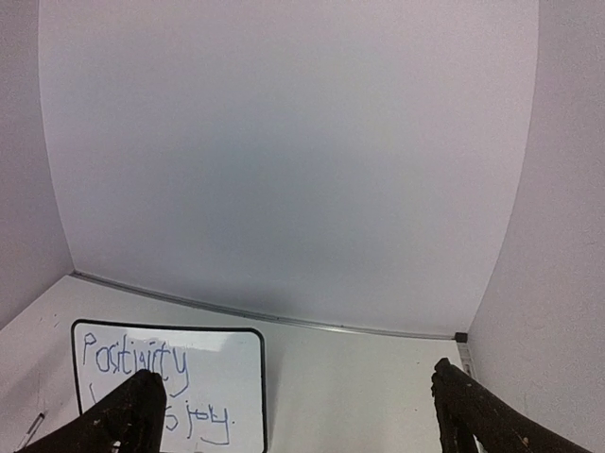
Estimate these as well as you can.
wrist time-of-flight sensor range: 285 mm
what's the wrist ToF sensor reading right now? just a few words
285 mm
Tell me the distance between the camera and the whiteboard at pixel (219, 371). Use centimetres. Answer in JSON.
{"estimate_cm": 42.6}
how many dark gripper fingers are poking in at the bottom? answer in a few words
two fingers
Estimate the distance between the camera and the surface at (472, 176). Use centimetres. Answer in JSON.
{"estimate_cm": 52.8}
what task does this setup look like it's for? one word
Writing
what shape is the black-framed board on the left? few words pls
rectangle with rounded corners
